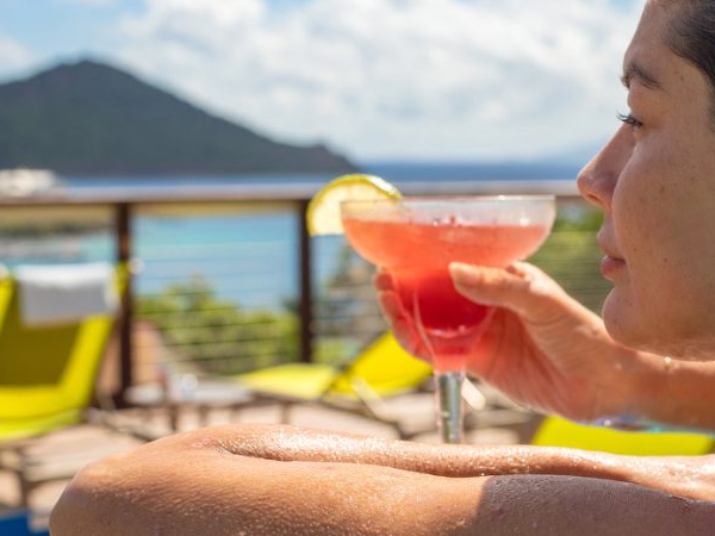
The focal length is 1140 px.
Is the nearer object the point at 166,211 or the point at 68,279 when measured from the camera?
the point at 68,279

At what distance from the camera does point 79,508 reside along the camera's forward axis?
0.84 metres

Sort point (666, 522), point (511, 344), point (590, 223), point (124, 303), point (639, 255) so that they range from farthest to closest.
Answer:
point (590, 223) → point (124, 303) → point (511, 344) → point (639, 255) → point (666, 522)

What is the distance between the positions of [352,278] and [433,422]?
2.13m

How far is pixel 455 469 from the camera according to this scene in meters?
0.91

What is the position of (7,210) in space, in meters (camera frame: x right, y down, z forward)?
(-2.03, -0.34, 6.75)

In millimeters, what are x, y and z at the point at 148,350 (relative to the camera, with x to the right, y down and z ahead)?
(-1377, 547, 7623)

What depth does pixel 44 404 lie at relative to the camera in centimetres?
571

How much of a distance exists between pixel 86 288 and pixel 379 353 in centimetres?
155

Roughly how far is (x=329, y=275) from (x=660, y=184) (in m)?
7.18

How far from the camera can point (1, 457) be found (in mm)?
6280

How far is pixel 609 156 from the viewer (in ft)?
3.44

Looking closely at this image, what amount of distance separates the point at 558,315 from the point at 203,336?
697cm

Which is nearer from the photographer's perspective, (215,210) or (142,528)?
(142,528)

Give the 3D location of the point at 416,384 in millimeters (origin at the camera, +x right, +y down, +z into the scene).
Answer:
(315, 619, 6078)

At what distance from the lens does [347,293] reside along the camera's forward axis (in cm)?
807

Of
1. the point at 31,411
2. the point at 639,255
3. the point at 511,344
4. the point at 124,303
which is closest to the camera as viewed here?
the point at 639,255

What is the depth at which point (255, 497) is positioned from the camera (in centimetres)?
78

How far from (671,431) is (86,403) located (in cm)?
463

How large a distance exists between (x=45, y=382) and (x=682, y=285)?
17.1 feet

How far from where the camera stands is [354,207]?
1.44 m

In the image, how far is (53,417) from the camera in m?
5.67

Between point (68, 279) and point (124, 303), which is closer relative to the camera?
point (68, 279)
